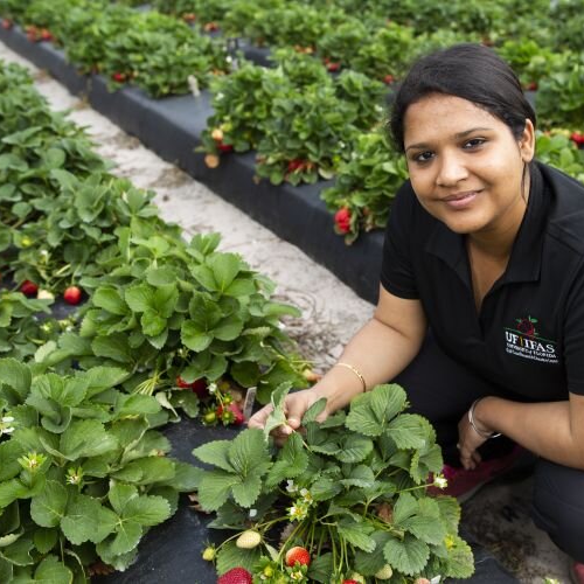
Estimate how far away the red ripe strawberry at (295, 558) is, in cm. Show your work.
Edge pixels: (284, 557), (310, 557)
Physical size ≈ 6.2 cm
Size in pixels = 310 - 284 = 26 px
Focal length ≈ 700 px
Distance from the camera = focal length · physical size / size in pixels = 700 · 6.2 / 26 = 166.9 cm
